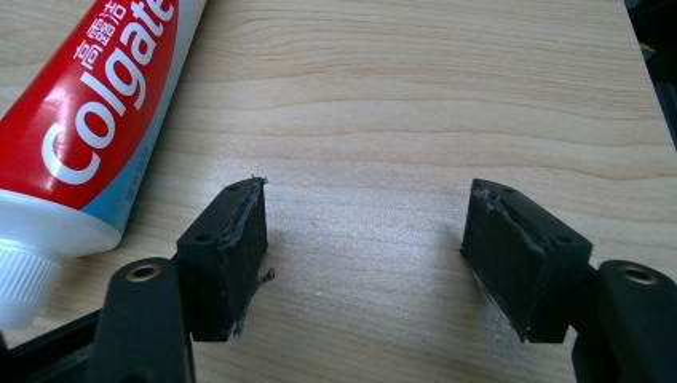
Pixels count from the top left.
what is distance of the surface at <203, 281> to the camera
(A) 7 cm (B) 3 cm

A

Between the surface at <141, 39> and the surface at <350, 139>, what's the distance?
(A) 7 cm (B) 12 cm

A

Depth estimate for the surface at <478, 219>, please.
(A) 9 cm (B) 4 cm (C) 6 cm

A

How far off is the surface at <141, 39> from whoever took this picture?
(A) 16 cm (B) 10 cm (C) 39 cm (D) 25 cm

B

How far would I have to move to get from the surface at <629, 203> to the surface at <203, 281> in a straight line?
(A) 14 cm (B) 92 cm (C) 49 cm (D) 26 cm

A

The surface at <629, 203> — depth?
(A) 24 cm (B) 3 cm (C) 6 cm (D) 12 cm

D

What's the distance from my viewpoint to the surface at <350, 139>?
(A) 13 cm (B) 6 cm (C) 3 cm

A

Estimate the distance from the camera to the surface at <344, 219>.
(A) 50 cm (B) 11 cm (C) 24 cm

B

